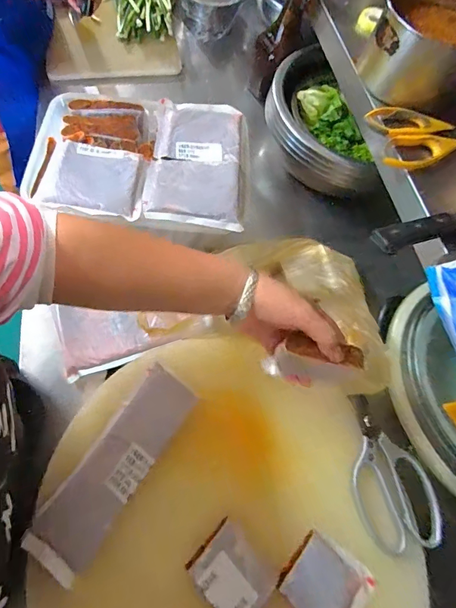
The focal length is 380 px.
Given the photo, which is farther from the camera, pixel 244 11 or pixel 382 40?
pixel 244 11

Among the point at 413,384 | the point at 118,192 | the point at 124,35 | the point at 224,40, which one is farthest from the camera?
the point at 224,40

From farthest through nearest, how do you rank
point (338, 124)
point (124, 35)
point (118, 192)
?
1. point (124, 35)
2. point (338, 124)
3. point (118, 192)

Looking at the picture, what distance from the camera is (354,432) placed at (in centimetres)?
51.7

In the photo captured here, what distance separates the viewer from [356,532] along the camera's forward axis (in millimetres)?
508

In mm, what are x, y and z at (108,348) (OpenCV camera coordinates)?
(-174, 56, 543)

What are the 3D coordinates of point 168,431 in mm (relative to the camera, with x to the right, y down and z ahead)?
(-75, 137, 471)

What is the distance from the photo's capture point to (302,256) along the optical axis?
2.124ft

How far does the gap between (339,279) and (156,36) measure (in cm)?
69.2

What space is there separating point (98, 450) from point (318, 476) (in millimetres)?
258

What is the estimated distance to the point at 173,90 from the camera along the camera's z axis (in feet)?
2.552

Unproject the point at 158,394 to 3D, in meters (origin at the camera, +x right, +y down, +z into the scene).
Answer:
(-0.090, 0.102, 0.484)

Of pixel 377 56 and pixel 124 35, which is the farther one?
pixel 124 35

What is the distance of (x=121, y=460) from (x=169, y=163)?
396 millimetres

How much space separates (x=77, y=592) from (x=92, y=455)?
0.445ft

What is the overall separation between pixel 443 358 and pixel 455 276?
21.7 centimetres

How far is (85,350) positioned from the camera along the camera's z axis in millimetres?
535

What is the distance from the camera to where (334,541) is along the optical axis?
502mm

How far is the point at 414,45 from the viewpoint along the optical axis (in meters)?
0.474

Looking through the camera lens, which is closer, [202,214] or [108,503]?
[108,503]

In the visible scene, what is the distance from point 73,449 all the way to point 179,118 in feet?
1.584

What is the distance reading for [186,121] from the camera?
563mm

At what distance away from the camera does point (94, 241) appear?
1.040 ft
